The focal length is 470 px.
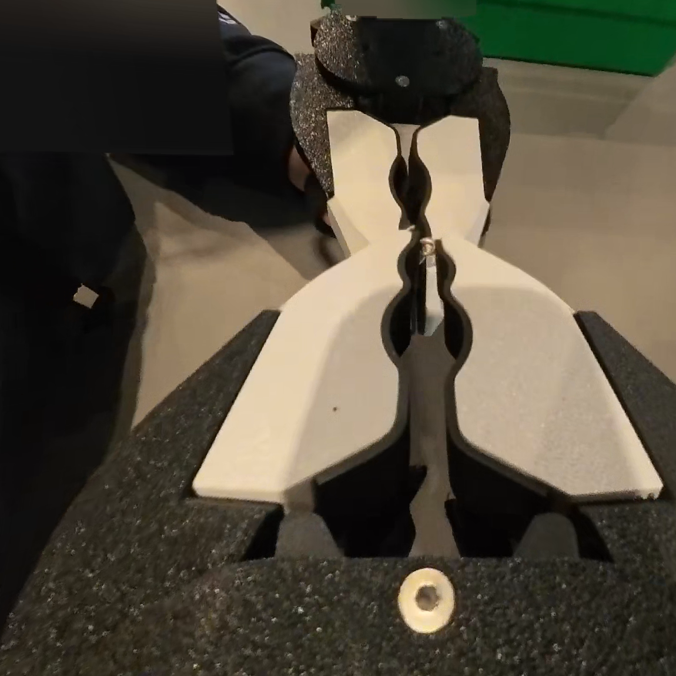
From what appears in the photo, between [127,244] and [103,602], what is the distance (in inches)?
10.21

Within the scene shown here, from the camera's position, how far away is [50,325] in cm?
22.7

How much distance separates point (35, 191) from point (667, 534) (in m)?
0.246

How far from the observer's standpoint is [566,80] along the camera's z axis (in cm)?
33.4

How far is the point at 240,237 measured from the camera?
29.0 cm

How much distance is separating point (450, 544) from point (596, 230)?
0.212 meters

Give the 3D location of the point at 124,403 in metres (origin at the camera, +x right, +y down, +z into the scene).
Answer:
(-0.097, 0.027, 0.259)

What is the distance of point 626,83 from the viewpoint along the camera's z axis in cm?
33.2

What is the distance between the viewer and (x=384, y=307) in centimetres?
9.5

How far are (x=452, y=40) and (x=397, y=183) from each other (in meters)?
0.072

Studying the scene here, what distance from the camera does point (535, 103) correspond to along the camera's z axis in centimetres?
32.5

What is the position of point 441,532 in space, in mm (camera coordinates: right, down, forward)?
(52, 88, 229)

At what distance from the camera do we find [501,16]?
30.5cm

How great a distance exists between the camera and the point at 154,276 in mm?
283

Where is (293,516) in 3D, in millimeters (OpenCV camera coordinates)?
(-4, 21, 66)

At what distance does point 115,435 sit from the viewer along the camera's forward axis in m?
0.253
